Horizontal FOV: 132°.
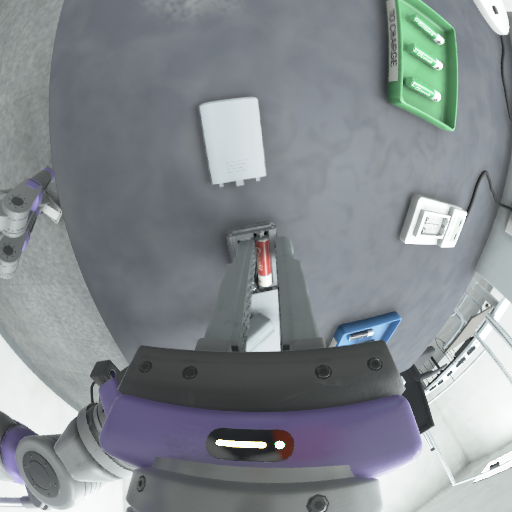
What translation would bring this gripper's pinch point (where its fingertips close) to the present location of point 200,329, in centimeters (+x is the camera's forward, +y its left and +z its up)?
(5.1, 6.5, -8.3)

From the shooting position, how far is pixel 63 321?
1026mm

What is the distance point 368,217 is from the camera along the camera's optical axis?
186 millimetres

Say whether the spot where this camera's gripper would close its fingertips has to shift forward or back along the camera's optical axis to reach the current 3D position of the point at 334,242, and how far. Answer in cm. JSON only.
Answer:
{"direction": "forward", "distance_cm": 2.5}

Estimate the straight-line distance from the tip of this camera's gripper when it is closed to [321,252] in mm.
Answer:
60

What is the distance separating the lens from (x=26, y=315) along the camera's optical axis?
36.93 inches

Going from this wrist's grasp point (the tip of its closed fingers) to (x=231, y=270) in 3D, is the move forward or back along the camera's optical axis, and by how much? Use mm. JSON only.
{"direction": "back", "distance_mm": 43}

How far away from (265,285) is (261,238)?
0.137 ft

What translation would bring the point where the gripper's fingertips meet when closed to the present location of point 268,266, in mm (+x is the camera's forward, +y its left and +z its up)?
(4, -3, -14)

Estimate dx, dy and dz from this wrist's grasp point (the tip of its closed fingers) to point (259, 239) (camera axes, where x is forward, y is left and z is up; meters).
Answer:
(-0.008, 0.005, 0.006)

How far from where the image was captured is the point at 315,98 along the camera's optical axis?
126 millimetres

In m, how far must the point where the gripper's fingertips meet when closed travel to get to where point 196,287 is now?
0.072

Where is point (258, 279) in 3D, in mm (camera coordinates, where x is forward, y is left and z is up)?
(192, -2, -20)

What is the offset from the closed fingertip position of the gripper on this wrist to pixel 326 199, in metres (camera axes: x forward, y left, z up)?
(0.001, -0.050, 0.039)

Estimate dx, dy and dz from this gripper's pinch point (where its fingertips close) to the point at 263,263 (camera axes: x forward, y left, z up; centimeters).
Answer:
(0.1, 0.1, -1.2)

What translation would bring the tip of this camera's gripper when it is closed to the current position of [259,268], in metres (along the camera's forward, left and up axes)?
(0.005, 0.004, -0.016)

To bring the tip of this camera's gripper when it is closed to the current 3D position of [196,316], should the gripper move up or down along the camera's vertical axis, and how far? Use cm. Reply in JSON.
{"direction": "down", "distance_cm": 6.6}

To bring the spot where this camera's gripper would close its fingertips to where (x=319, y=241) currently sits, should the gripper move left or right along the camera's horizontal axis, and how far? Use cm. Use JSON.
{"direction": "right", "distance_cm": 4.9}
